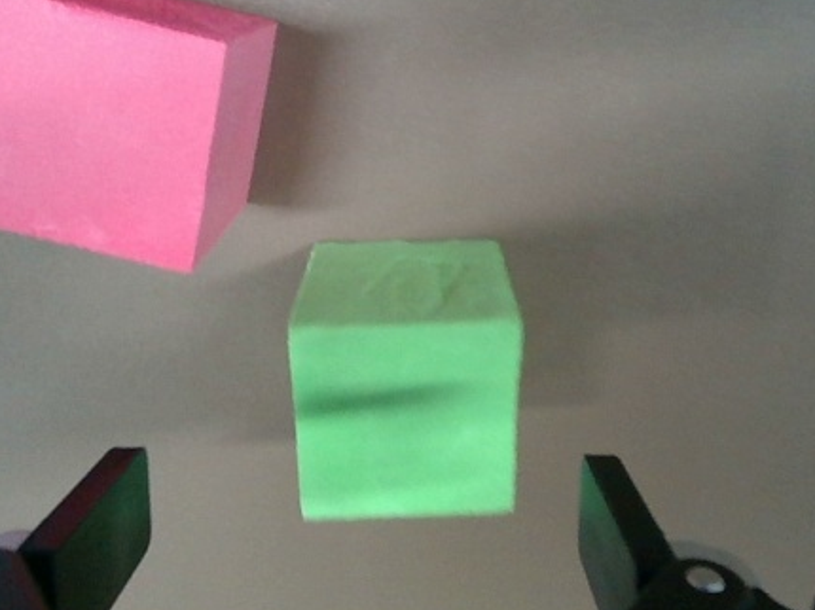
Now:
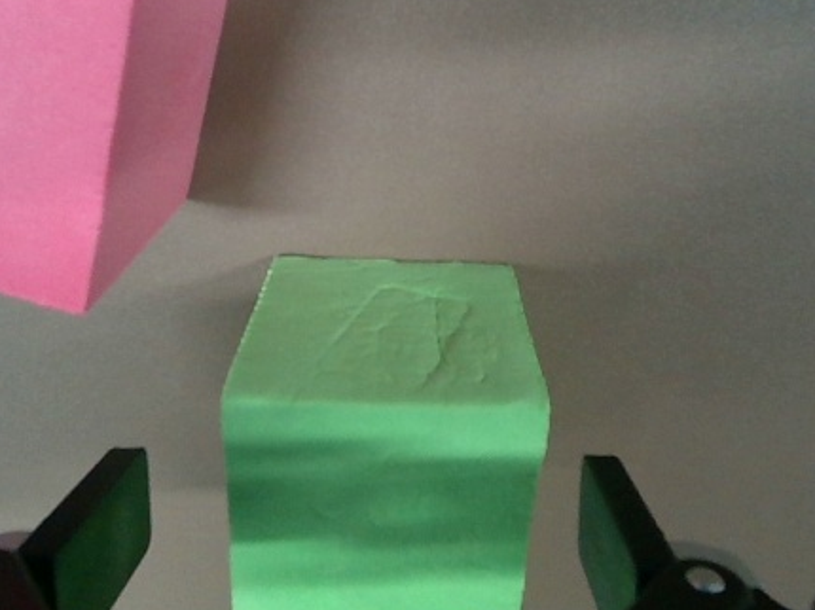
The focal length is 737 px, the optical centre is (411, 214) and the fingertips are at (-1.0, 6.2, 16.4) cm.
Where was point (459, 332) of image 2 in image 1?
[457, 283]
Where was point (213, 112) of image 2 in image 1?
[264, 135]
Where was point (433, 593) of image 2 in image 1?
[447, 475]
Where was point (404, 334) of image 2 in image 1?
[416, 286]
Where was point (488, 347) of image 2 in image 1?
[478, 291]
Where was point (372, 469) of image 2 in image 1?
[396, 374]
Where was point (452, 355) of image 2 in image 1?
[451, 296]
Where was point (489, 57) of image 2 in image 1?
[468, 82]
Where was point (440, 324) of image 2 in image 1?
[442, 279]
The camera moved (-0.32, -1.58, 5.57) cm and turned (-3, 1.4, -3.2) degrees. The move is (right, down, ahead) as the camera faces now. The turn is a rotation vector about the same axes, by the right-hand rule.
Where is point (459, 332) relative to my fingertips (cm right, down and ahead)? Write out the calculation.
In image 1: (457, 283)
Lens distortion: small
With the camera's turn undone = (457, 283) rotated by (3, -1.4, 3.2) degrees = (436, 246)
Parallax in y = 246 − 332 = -86 px
Pixels from centre = 246 − 214 = 32 px
Depth = (focal length × move down − pixels from centre × move ahead) ÷ parallax = (737 × (-1.58) − 32 × 5.57) ÷ (-86) = (-1164.46 − 178.24) ÷ (-86) = -1342.7 ÷ (-86) = 15.6 cm
Right of the camera = (x − centre x) × depth ÷ focal length = (459 − 411) × 15.6 ÷ 737 = 1.0 cm
Down from the camera = (y − centre y) × depth ÷ focal length = (332 − 214) × 15.6 ÷ 737 = 2.5 cm
From the fingertips = (right, down, depth) − fingertips = (1.0, 2.5, 15.6) − (-1.0, 6.2, 16.4) = (2.0, -3.7, -0.8) cm
Between the fingers? no
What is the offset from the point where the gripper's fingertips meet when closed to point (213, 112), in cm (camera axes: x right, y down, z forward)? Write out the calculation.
In image 1: (264, 135)
Lens distortion: small
With the camera's turn undone = (264, 135) rotated by (3, -1.4, 3.2) degrees = (250, 86)
Parallax in x = 250 − 213 = 37 px
Pixels from centre = 250 − 411 = -161 px
Depth = (focal length × move right − pixels from centre × move ahead) ÷ parallax = (737 × (-0.32) − (-161) × 5.57) ÷ 37 = (-235.84 − (-896.77)) ÷ 37 = 660.93 ÷ 37 = 17.9 cm
Right of the camera = (x − centre x) × depth ÷ focal length = (213 − 411) × 17.9 ÷ 737 = -4.8 cm
Down from the camera = (y − centre y) × depth ÷ focal length = (112 − 214) × 17.9 ÷ 737 = -2.5 cm
From the fingertips = (right, down, depth) − fingertips = (-4.8, -2.5, 17.9) − (-1.0, 6.2, 16.4) = (-3.8, -8.7, 1.5) cm
Between the fingers? no
